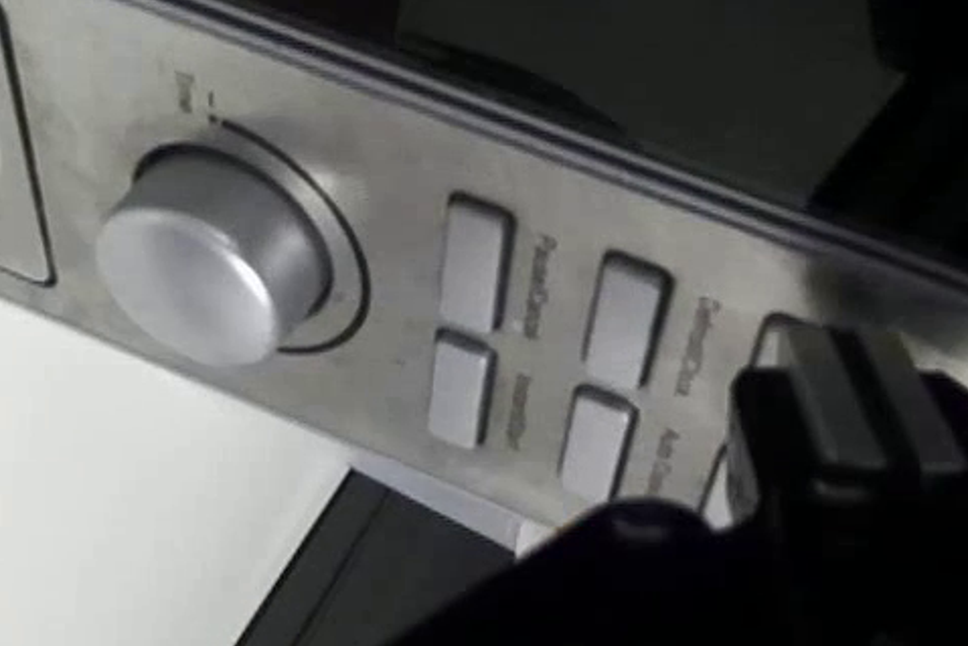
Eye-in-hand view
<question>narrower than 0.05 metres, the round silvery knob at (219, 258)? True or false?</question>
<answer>true</answer>
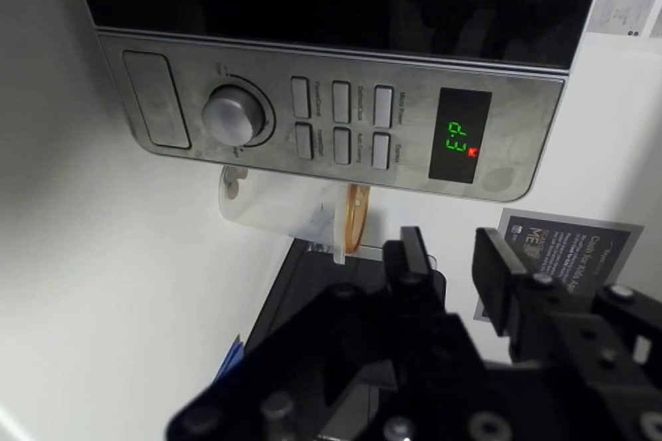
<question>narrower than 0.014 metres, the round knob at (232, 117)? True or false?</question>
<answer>false</answer>
